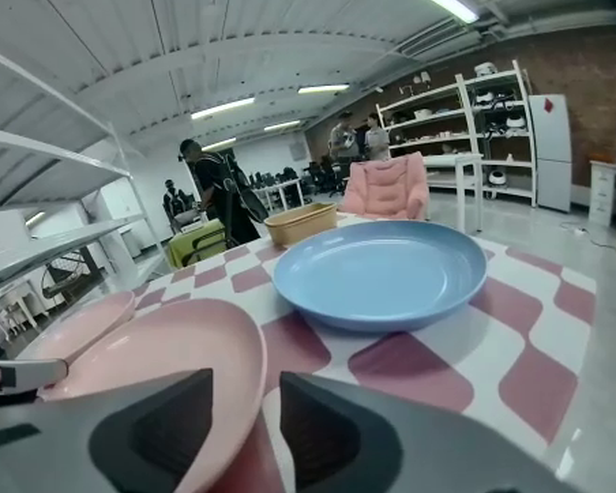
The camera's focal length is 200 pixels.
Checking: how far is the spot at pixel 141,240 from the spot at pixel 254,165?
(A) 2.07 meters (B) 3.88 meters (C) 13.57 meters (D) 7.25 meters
(B)
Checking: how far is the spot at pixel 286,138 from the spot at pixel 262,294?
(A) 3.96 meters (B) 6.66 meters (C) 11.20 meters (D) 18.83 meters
(B)
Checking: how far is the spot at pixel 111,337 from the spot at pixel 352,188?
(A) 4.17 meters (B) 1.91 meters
(B)
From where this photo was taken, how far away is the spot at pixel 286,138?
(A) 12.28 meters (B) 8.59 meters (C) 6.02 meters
(C)
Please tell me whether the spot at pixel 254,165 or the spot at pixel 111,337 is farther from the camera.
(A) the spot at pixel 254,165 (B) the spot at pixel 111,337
(A)
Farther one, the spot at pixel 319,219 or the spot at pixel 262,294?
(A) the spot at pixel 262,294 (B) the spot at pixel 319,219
(B)
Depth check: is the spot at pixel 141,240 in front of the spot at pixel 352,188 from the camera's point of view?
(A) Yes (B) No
(B)
